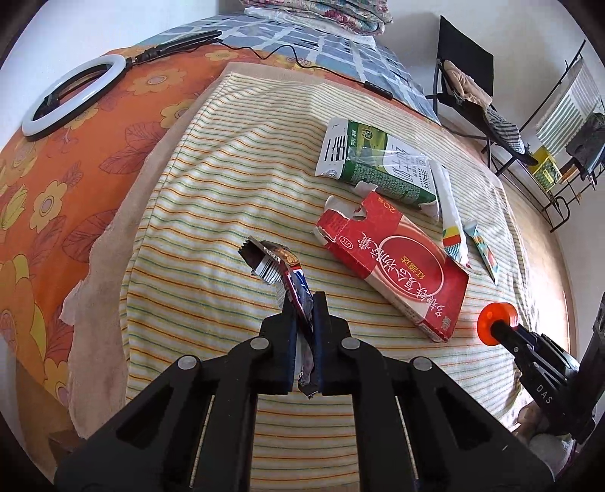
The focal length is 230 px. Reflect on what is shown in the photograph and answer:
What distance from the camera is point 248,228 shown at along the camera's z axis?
0.544 feet

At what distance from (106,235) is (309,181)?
179 millimetres

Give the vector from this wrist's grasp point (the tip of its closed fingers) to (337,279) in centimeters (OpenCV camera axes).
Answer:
(2.6, -0.5, 3.9)

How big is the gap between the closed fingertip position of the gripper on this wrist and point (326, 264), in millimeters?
48

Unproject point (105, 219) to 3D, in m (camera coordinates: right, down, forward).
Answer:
(-0.170, -0.017, 0.147)

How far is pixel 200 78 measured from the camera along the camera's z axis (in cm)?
27.4

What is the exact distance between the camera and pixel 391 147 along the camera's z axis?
223 mm

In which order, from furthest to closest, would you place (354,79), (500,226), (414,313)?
1. (354,79)
2. (500,226)
3. (414,313)

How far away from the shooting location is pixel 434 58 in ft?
3.42

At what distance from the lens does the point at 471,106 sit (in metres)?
0.65

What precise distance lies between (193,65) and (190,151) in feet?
0.88

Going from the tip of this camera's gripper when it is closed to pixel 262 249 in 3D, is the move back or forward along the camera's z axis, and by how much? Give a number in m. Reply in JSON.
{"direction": "back", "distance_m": 0.025}

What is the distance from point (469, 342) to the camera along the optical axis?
17.7 centimetres

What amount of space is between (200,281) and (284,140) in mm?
157

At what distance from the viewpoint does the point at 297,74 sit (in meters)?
0.31

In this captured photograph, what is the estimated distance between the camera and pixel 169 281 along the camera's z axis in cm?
13.1

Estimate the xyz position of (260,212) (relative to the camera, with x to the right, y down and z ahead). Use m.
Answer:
(-0.032, -0.019, 0.174)

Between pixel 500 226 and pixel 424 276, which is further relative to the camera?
pixel 500 226

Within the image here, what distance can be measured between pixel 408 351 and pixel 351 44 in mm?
1100

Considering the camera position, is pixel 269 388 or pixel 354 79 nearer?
pixel 269 388

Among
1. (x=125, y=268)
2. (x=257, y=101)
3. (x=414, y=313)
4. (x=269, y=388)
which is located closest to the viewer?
(x=269, y=388)

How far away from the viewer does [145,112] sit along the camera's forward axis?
215mm

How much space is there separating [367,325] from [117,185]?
0.819 ft

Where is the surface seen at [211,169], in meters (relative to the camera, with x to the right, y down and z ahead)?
(-0.078, -0.059, 0.182)

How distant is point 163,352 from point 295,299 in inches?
3.66

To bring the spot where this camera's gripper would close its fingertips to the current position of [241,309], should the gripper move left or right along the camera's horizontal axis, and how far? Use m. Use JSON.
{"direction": "left", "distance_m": 0.039}

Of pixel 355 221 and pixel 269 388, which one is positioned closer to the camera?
pixel 269 388
